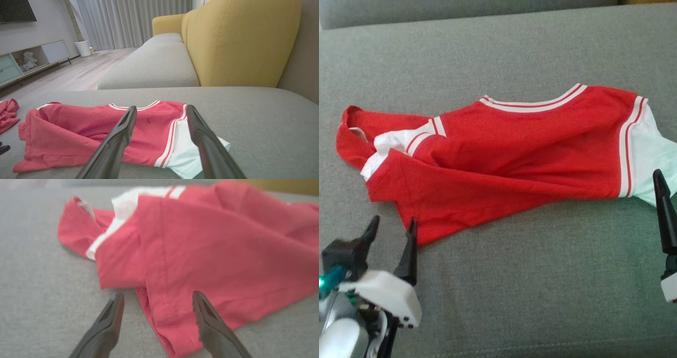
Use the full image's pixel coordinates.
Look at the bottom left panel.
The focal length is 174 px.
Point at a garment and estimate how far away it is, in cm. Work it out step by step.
Location: (214, 253)
Opposite edges: (213, 184), (234, 328)
Span in pixels = √((234 − 213)² + (328 − 184)²) = 146 px
Physical span ≈ 11.7 cm
Depth = focal length × physical span ÷ span in pixels = 174 × 11.7 ÷ 146 = 13.9 cm
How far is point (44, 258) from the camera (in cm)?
17.9
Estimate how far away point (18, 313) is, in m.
0.14
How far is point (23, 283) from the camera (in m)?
0.16
